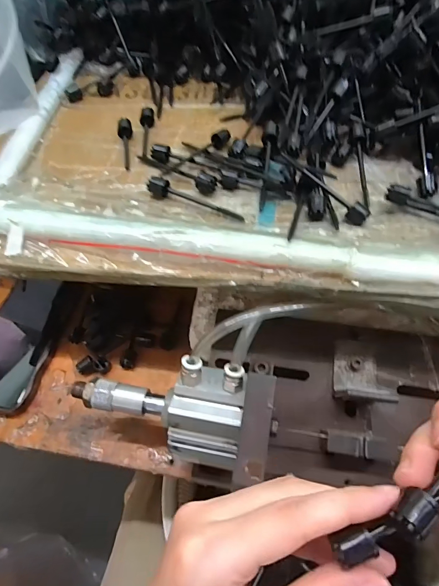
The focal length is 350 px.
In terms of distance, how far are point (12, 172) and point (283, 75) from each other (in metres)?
0.26

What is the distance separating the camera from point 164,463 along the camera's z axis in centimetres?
31.5

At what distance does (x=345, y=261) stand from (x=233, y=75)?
10.79 inches

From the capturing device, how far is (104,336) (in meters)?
0.37

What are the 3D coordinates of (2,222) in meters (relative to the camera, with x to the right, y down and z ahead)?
(-0.171, -0.055, 0.278)

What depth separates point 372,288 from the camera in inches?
9.43

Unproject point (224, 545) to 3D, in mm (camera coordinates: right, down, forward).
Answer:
(2, 98, 138)

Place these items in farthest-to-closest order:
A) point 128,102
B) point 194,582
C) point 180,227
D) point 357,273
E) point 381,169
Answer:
1. point 128,102
2. point 381,169
3. point 180,227
4. point 357,273
5. point 194,582

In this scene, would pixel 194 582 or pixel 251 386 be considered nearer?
pixel 194 582

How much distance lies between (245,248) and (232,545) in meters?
0.17

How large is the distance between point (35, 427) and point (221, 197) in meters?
0.28

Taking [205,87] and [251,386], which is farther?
[205,87]

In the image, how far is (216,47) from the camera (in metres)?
0.39

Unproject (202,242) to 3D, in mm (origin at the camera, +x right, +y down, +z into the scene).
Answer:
(-12, -36, 253)

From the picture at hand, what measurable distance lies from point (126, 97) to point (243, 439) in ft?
1.23

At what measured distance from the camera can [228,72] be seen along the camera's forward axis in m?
0.39

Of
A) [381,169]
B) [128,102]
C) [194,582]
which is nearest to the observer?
[194,582]

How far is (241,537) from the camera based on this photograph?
139mm

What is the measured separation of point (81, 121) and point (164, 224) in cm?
19.8

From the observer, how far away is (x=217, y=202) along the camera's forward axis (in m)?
0.30

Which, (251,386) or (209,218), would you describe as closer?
(251,386)

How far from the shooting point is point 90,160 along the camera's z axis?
1.123 feet

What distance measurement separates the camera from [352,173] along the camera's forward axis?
0.31 metres
